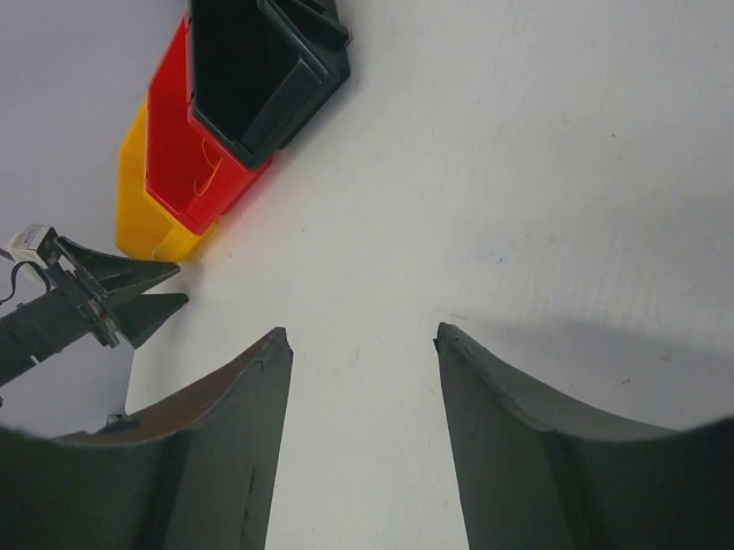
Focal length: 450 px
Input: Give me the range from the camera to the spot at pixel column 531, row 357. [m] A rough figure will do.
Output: About 0.20 m
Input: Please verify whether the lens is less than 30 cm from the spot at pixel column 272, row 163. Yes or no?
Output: No
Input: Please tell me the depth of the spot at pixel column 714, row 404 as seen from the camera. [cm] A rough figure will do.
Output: About 15 cm
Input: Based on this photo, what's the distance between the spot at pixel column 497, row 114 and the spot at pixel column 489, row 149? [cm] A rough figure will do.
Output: About 2 cm
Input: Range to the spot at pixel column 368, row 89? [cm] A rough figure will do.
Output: About 32 cm
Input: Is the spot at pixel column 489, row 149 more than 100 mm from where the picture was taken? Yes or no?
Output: Yes
